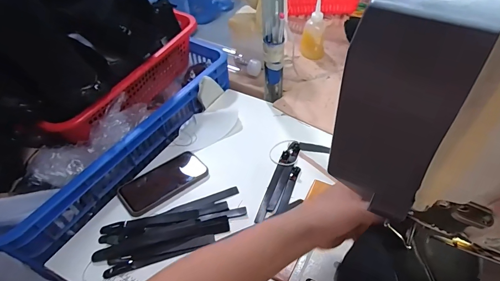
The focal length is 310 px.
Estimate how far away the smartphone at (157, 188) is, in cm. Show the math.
Edges: (123, 205), (202, 162)
Actual span parallel to the image plane ≈ 17.1 cm
Apparent span = √((202 − 123)² + (205 − 162)²) = 90 px
Depth = focal length × actual span / apparent span = 310 × 17.1 / 90 = 58.9 cm
